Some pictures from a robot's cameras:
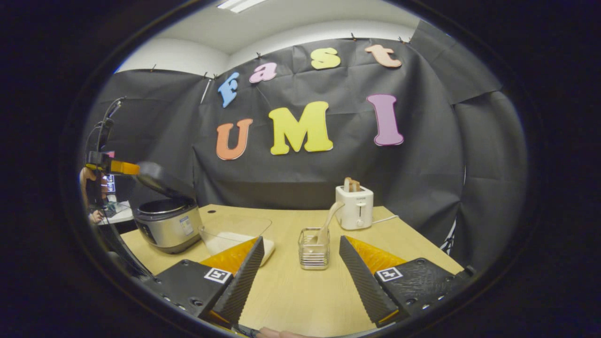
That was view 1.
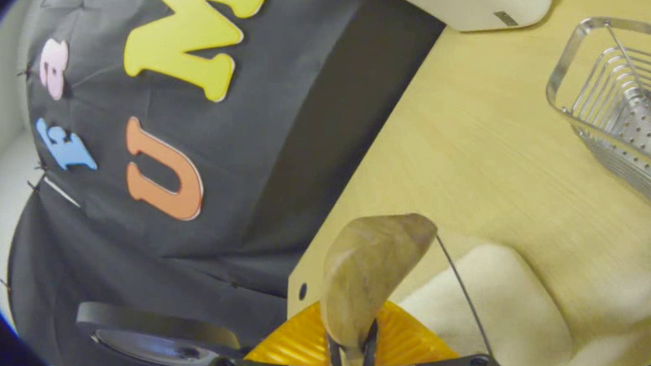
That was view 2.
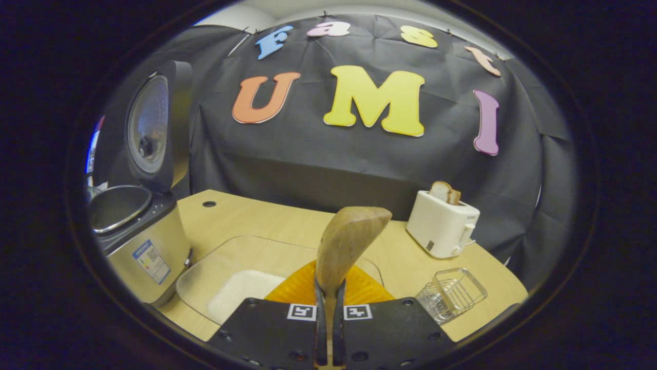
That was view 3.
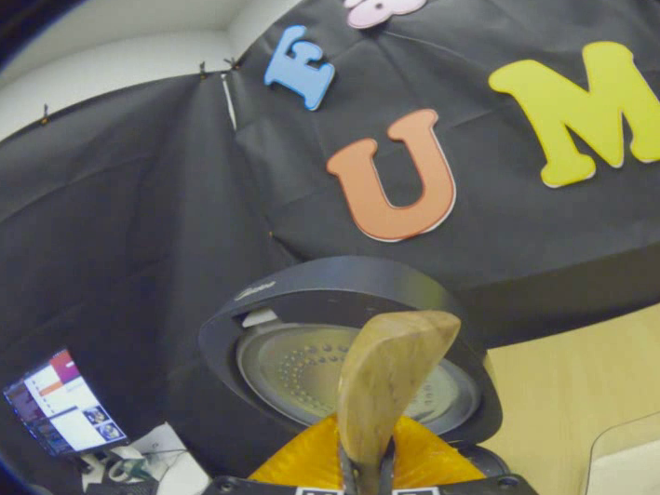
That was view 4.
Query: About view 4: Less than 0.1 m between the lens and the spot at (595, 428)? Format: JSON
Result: {"result": false}
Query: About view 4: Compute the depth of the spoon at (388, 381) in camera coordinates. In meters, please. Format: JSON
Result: {"result_m": 0.087}
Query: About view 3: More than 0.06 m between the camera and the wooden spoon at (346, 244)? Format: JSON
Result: {"result": true}
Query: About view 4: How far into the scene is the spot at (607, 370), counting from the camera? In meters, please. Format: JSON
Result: {"result_m": 0.341}
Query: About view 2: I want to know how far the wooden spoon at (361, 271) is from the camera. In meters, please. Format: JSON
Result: {"result_m": 0.090}
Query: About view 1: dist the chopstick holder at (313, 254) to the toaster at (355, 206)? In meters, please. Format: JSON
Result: {"result_m": 0.293}
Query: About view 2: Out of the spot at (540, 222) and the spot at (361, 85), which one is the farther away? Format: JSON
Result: {"result": "spot at (361, 85)"}
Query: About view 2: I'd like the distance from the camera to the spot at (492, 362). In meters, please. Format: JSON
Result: {"result_m": 0.059}
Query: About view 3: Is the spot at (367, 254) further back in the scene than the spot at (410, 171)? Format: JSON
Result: {"result": false}
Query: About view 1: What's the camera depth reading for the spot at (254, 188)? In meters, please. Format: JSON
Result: {"result_m": 0.927}
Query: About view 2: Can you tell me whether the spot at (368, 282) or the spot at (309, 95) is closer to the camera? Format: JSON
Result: {"result": "spot at (368, 282)"}
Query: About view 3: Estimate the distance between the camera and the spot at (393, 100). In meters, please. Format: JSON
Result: {"result_m": 0.469}
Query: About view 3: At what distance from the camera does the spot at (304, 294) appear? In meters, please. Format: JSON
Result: {"result_m": 0.089}
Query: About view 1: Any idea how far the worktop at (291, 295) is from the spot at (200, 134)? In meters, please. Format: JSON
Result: {"result_m": 1.305}
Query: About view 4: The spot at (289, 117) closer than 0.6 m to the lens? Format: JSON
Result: {"result": false}
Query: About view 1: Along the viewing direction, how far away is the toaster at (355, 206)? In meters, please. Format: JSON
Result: {"result_m": 0.520}
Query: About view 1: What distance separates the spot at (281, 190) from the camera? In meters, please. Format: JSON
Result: {"result_m": 0.874}
